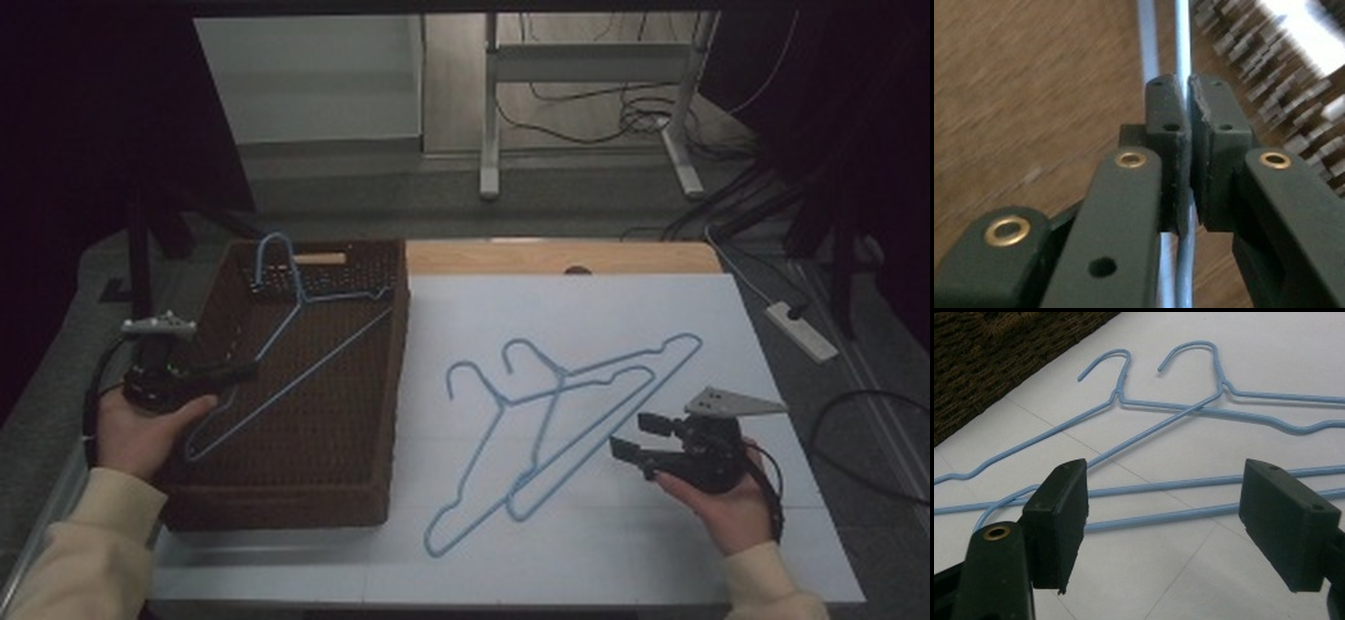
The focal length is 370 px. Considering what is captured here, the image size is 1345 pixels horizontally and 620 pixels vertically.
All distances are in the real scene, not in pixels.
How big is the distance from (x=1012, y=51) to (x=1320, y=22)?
20.1cm

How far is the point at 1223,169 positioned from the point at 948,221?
17.0 centimetres

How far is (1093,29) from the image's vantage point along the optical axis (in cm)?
27.6

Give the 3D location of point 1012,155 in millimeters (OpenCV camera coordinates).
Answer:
(-76, 1, 223)

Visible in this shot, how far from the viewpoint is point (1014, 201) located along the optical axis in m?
0.213

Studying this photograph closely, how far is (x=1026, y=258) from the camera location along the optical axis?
5.8 cm

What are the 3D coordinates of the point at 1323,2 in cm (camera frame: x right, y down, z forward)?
(10.8, -8.9, 20.5)

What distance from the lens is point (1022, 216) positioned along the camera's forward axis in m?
0.067

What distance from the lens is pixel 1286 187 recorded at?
70 millimetres

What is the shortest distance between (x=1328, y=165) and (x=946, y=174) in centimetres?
23.7

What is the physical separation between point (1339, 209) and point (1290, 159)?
0.70 inches

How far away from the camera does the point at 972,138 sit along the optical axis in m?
0.222

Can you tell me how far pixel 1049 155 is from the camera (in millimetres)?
229

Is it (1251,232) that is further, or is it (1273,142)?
(1273,142)

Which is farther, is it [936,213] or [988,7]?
[988,7]

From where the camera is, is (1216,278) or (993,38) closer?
(1216,278)

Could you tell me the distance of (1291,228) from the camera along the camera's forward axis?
2.35 inches

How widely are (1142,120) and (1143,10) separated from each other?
102 millimetres

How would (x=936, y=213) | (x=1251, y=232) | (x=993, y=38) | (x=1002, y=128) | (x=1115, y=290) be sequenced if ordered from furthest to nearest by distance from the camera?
(x=993, y=38) > (x=1002, y=128) > (x=936, y=213) > (x=1251, y=232) > (x=1115, y=290)

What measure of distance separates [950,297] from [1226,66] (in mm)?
271

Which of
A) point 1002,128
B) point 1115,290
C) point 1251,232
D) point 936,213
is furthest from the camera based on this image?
point 1002,128

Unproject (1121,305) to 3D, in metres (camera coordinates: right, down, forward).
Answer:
(-0.002, 0.020, 0.048)

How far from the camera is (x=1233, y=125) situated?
87 mm
